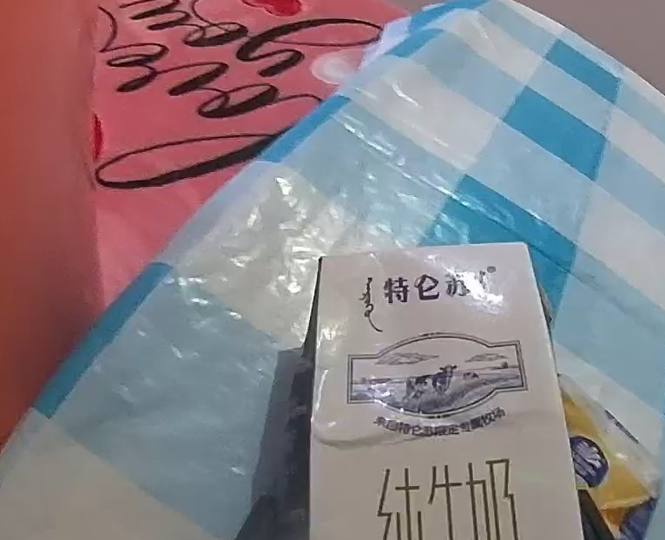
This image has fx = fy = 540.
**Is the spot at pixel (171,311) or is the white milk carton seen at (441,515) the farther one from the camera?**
I think the spot at pixel (171,311).

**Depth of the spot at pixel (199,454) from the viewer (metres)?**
That's 0.125 metres.

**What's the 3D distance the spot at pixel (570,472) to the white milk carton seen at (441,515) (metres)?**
Somewhere around 0.028 metres.

